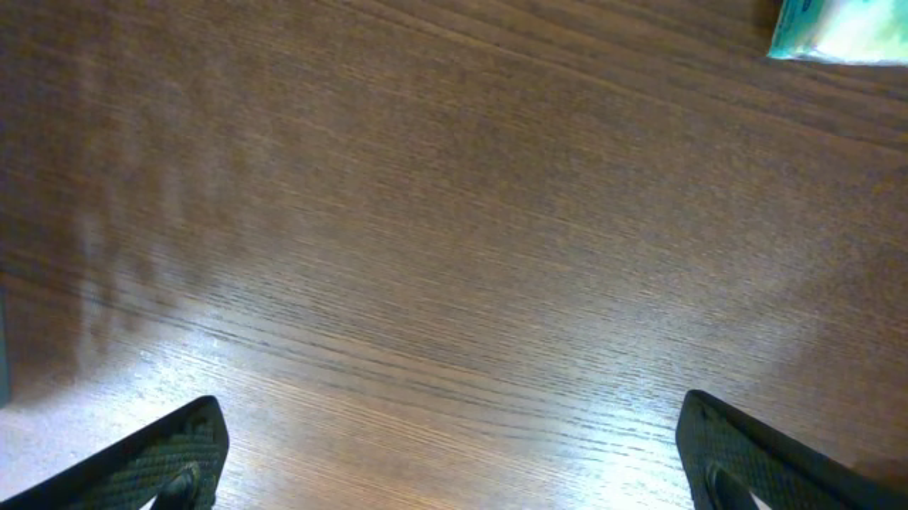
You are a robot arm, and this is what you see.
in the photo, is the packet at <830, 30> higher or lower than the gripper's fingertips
higher
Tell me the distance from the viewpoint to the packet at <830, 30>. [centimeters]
12.5
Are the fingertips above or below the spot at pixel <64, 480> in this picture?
above
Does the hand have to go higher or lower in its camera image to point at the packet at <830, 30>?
up
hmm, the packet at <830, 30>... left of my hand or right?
right
